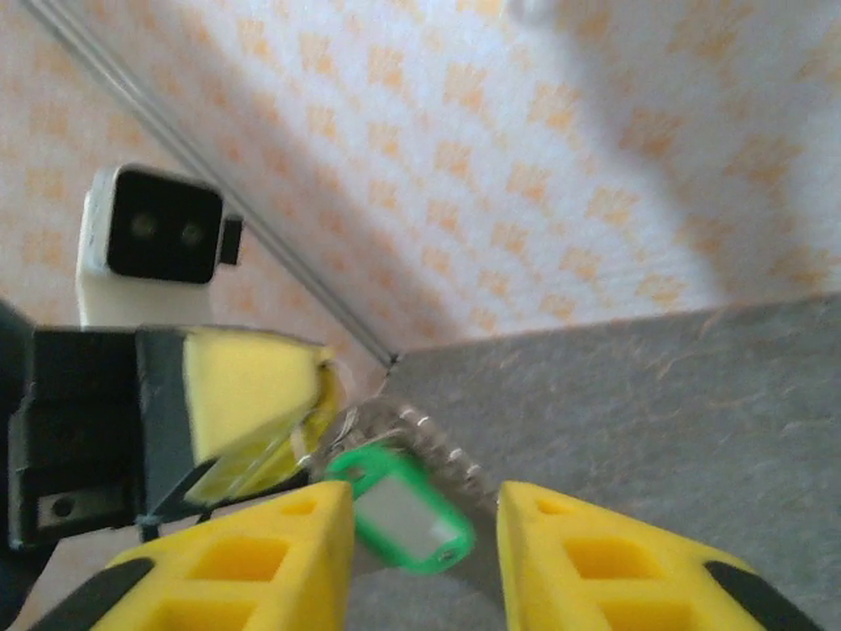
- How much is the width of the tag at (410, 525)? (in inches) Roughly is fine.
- 1 inch
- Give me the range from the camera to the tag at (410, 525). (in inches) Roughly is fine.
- 5 inches
